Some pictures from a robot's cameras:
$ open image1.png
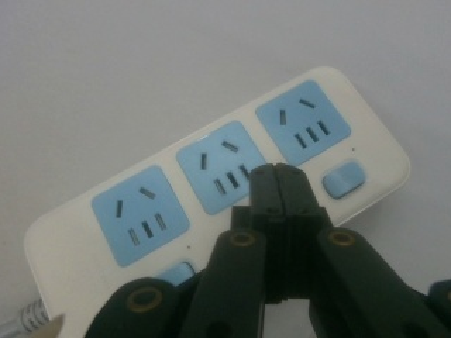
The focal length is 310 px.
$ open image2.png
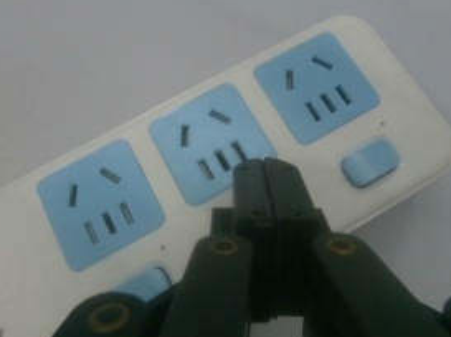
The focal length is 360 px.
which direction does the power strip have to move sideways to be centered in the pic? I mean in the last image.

left

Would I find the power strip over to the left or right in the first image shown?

left

